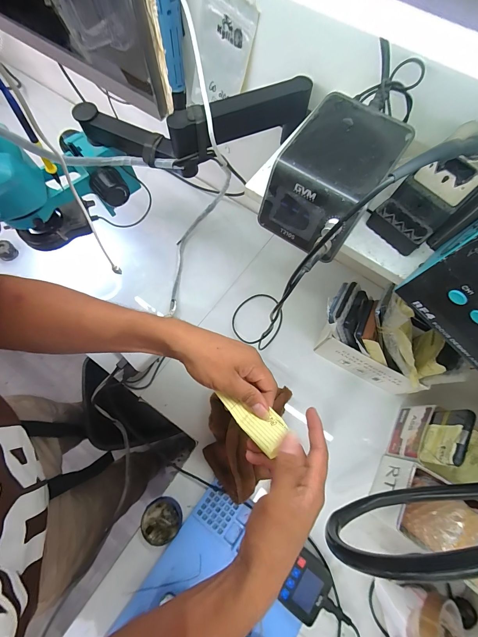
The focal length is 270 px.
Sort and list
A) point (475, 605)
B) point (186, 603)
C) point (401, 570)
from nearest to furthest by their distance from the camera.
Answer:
point (401, 570) < point (186, 603) < point (475, 605)

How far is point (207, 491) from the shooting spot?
45.2 cm

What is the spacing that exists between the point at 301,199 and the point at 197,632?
15.54 inches

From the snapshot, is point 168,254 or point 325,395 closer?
point 325,395

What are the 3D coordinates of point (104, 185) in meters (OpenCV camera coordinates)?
(-0.211, -0.208, 0.431)

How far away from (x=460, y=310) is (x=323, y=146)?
184mm

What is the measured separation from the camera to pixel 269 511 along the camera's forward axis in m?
0.245

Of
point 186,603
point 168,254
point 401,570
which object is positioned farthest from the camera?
point 168,254

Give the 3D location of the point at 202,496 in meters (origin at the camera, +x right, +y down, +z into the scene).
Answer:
(-0.060, 0.294, 0.454)

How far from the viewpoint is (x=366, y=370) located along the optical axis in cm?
49.4

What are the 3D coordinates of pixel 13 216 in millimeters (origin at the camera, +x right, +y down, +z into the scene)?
(-325, -146, 395)

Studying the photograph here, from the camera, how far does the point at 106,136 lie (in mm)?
400

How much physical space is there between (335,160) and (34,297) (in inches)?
13.35

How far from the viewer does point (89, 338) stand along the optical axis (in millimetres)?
326

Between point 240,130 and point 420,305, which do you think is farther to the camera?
point 240,130

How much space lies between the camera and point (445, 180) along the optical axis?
0.262m

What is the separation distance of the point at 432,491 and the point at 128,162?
0.624 meters

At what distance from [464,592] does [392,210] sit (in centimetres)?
57.7

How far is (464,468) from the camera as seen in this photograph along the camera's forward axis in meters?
0.413

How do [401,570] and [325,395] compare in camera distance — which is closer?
[401,570]

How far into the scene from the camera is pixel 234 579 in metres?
0.254

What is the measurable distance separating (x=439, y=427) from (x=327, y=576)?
0.270 m

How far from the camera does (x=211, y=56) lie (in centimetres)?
42.1
